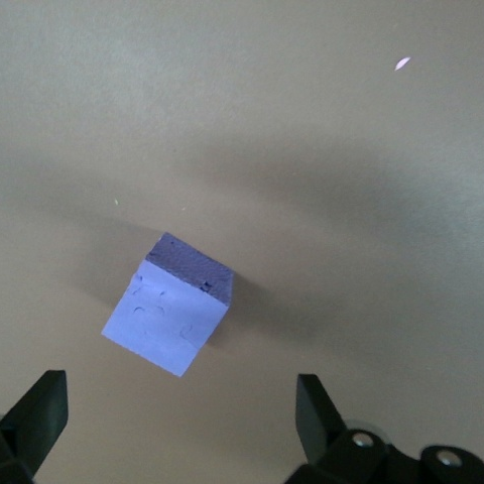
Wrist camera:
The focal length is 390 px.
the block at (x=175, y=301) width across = 5.8 centimetres
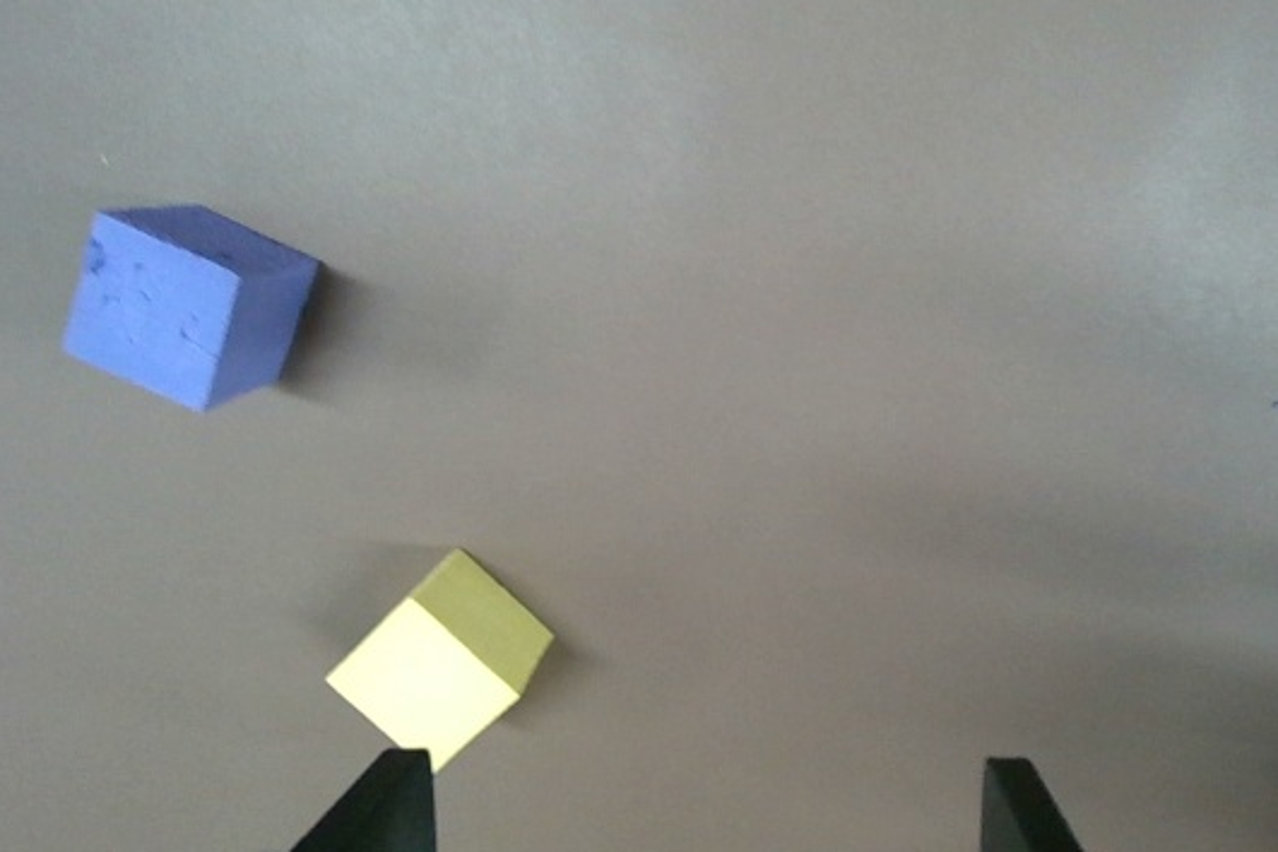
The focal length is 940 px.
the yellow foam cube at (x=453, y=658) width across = 8.0 centimetres
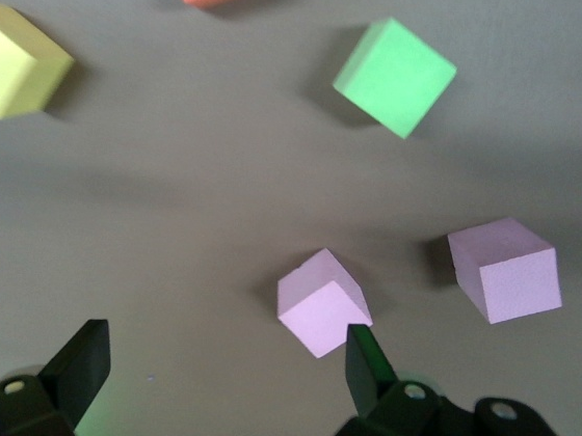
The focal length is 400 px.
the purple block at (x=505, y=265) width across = 8.6 centimetres
